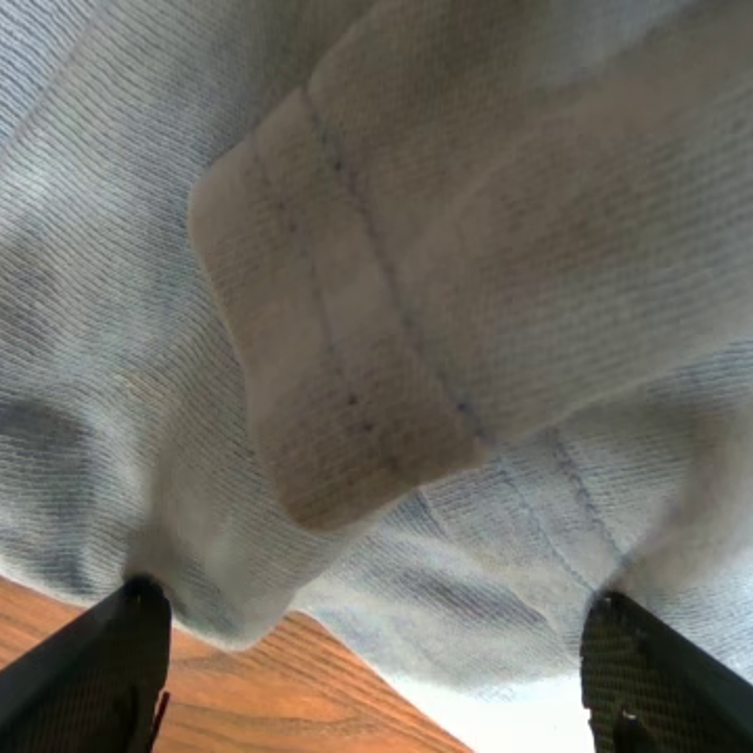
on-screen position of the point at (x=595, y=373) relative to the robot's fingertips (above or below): Above
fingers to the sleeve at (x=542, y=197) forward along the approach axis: 0.007 m
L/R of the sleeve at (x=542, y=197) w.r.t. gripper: Right
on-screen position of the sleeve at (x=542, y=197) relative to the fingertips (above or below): Above
